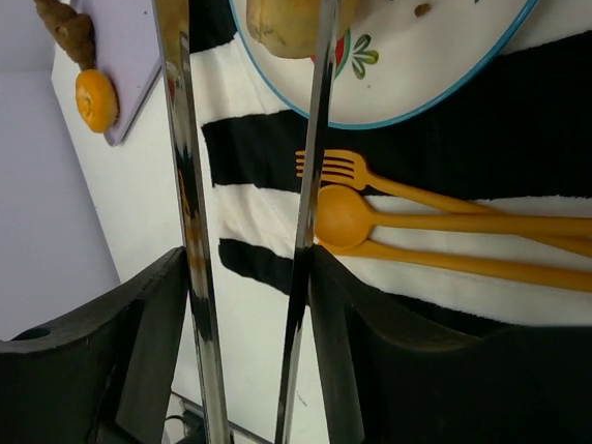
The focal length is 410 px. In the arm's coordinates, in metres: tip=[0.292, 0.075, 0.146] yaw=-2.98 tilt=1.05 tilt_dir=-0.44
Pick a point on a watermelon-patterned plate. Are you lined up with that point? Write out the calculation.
Watermelon-patterned plate: pixel (441, 8)
Spot straight below the gripper: (424, 193)
Offset right in the image ≈ -0.001 m
Offset up in the image ≈ 0.084 m
Image right, in the arm's axes = (cos(yaw), sin(yaw)) = (cos(-2.98), sin(-2.98)) = (-0.987, -0.161)
Image up, in the arm's axes = (-sin(yaw), cos(yaw)) = (0.161, -0.987)
Move = offset right × image right + offset up × image up = -0.001 × (-0.987, -0.161) + 0.084 × (0.161, -0.987) = (0.015, -0.083) m
New position = tip + move = (0.292, 0.075) + (0.015, -0.083) = (0.307, -0.008) m
Distance to move = √(0.015² + (-0.083)²) = 0.084 m
Lined up (within 0.02 m)? 0.084 ≥ 0.02, so no
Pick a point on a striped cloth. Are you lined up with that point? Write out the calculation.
Striped cloth: pixel (505, 144)
Spot straight below the gripper: (424, 193)
Offset right in the image ≈ 0.032 m
Offset up in the image ≈ 0.030 m
Image right, in the arm's axes = (cos(yaw), sin(yaw)) = (cos(-2.98), sin(-2.98)) = (-0.987, -0.161)
Image up, in the arm's axes = (-sin(yaw), cos(yaw)) = (0.161, -0.987)
Move = offset right × image right + offset up × image up = 0.032 × (-0.987, -0.161) + 0.030 × (0.161, -0.987) = (-0.027, -0.035) m
New position = tip + move = (0.292, 0.075) + (-0.027, -0.035) = (0.265, 0.040) m
Distance to move = √((-0.027)² + (-0.035)²) = 0.044 m
Lined up (within 0.02 m)? 0.044 ≥ 0.02, so no
